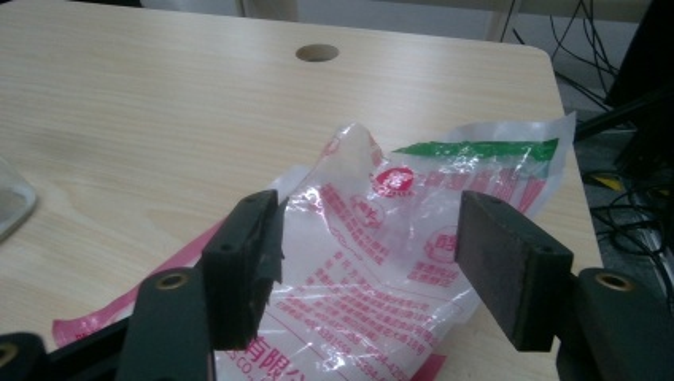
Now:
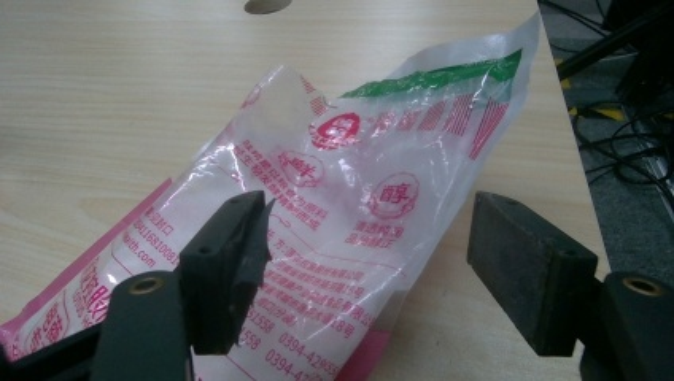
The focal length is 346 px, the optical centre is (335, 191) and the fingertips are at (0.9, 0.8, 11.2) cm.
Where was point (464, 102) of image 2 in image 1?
[508, 174]
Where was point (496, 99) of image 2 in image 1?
[535, 175]
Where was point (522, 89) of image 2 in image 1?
[558, 171]
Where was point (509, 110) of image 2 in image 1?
[546, 186]
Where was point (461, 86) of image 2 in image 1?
[505, 159]
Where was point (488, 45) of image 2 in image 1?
[529, 129]
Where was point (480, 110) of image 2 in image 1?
[522, 182]
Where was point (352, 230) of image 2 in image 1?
[412, 268]
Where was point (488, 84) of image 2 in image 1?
[528, 162]
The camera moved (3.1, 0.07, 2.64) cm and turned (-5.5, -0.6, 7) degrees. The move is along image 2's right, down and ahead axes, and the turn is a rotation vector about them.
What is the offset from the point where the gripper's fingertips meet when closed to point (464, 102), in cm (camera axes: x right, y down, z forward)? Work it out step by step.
In image 1: (508, 174)
Lens distortion: small
Without the rotation = (508, 174) rotated by (5.5, 0.6, -7) degrees = (509, 119)
Parallax in x = 509 − 464 = 45 px
Pixels from centre = 509 − 335 = 174 px
Depth = (focal length × move right − pixels from centre × move ahead) ÷ parallax = (346 × 3.1 − 174 × 2.64) ÷ 45 = (1072.6 − 459.36) ÷ 45 = 613.24 ÷ 45 = 13.6 cm
Right of the camera = (x − centre x) × depth ÷ focal length = (464 − 335) × 13.6 ÷ 346 = 5.1 cm
Down from the camera = (y − centre y) × depth ÷ focal length = (102 − 191) × 13.6 ÷ 346 = -3.5 cm
From the fingertips = (right, down, depth) − fingertips = (5.1, -3.5, 13.6) − (0.9, 0.8, 11.2) = (4.2, -4.3, 2.4) cm
Between the fingers? no
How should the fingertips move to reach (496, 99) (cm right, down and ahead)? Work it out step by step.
In image 1: (535, 175)
Lens distortion: small
Without the rotation = (535, 175) rotated by (5.5, 0.6, -7) degrees = (537, 116)
Parallax in x = 537 − 496 = 41 px
Pixels from centre = 537 − 335 = 202 px
Depth = (focal length × move right − pixels from centre × move ahead) ÷ parallax = (346 × 3.1 − 202 × 2.64) ÷ 41 = (1072.6 − 533.28) ÷ 41 = 539.32 ÷ 41 = 13.2 cm
Right of the camera = (x − centre x) × depth ÷ focal length = (496 − 335) × 13.2 ÷ 346 = 6.1 cm
Down from the camera = (y − centre y) × depth ÷ focal length = (99 − 191) × 13.2 ÷ 346 = -3.5 cm
From the fingertips = (right, down, depth) − fingertips = (6.1, -3.5, 13.2) − (0.9, 0.8, 11.2) = (5.2, -4.3, 2.0) cm
Between the fingers? no
